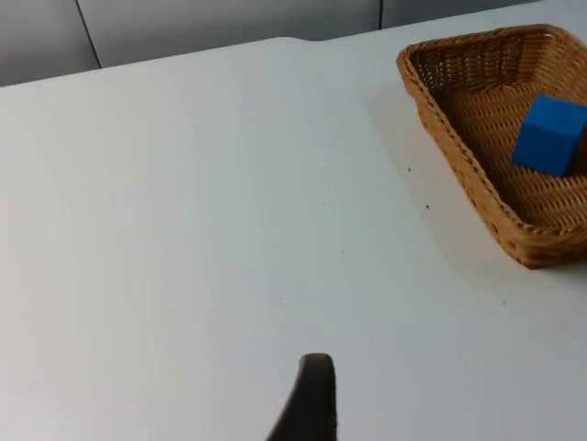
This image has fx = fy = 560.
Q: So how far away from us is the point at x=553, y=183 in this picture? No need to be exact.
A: Its depth is about 53 centimeters.
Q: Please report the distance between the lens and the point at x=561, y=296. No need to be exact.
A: Roughly 46 centimeters from the viewpoint.
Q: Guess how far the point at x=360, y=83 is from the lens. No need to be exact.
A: That's 68 centimeters.
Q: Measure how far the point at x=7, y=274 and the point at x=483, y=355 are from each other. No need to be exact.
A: Straight line: 41 centimeters.
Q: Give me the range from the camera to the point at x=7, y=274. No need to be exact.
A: That's 51 centimeters.
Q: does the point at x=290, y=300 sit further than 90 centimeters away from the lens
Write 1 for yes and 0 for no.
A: 0
